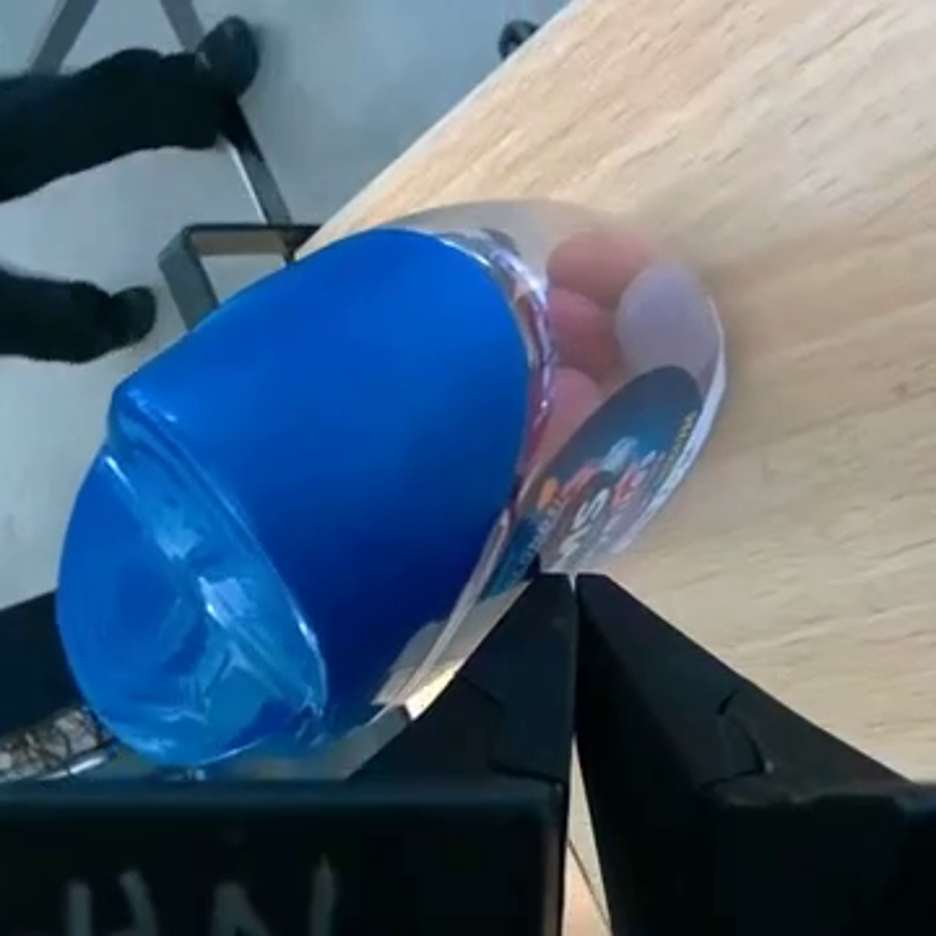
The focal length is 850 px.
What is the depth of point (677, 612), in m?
0.152
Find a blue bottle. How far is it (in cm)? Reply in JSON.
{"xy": [310, 510], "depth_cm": 7.9}
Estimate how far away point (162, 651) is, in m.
0.091
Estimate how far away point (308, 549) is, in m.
0.079
